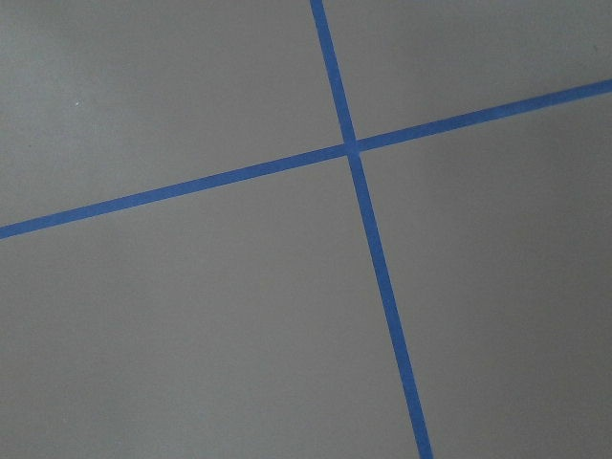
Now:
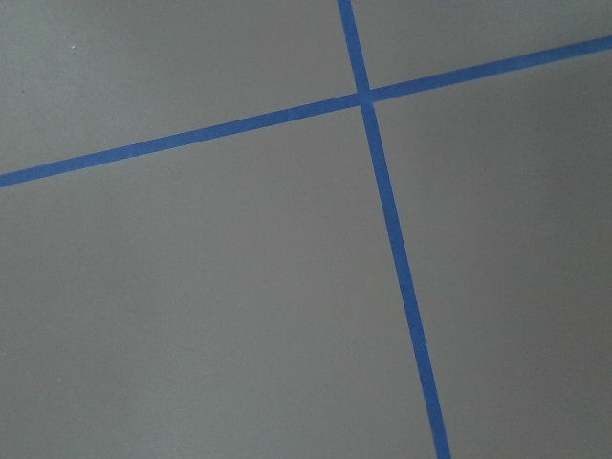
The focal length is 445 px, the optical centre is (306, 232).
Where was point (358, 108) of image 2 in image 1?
[344, 158]
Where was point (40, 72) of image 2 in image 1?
[46, 127]
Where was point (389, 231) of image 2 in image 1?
[377, 273]
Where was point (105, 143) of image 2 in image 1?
[108, 194]
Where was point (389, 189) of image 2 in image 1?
[376, 233]
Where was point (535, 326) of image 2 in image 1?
[517, 360]
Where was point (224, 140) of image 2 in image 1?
[220, 189]
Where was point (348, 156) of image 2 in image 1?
[337, 202]
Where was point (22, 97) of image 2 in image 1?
[29, 151]
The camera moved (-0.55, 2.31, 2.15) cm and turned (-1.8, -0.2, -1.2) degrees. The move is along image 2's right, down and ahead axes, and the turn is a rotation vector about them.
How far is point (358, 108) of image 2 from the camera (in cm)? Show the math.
Same point in image 1: (344, 158)
Lens distortion: small
Corrected for the turn = (344, 158) rotated by (1.8, 0.2, 1.2) degrees = (347, 144)
Parallax in y = 144 - 108 = 36 px
Pixels from centre = 144 - 232 = -88 px
Depth = (focal length * move down - pixels from centre * move ahead) / parallax = (445 * 2.31 - (-88) * 2.15) / 36 = (1027.95 - (-189.2)) / 36 = 1217.15 / 36 = 33.8 cm
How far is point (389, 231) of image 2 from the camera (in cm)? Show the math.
Same point in image 1: (377, 273)
Lens distortion: small
Corrected for the turn = (377, 273) rotated by (1.8, 0.2, 1.2) degrees = (378, 260)
Parallax in y = 260 - 231 = 29 px
Pixels from centre = 260 - 232 = 28 px
Depth = (focal length * move down - pixels from centre * move ahead) / parallax = (445 * 2.31 - 28 * 2.15) / 29 = (1027.95 - 60.2) / 29 = 967.75 / 29 = 33.4 cm
